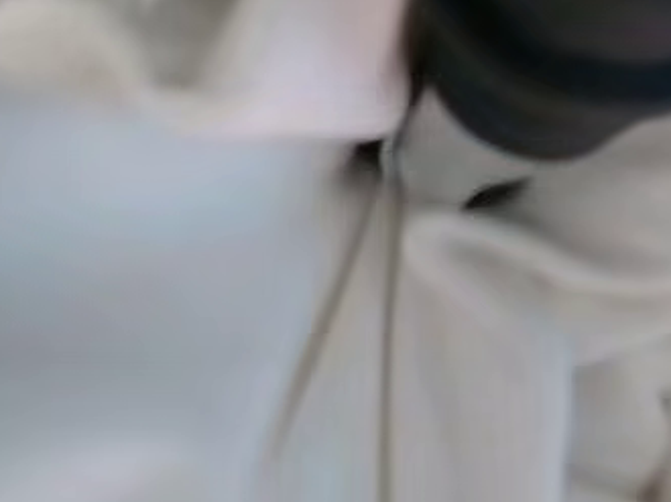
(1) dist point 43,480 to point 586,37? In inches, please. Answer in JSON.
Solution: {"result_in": 3.6}
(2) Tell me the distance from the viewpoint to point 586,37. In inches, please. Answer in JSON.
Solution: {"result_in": 3.0}
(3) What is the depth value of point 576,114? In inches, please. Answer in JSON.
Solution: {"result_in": 3.4}
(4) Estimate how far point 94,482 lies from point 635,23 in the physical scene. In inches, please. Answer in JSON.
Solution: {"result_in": 3.6}
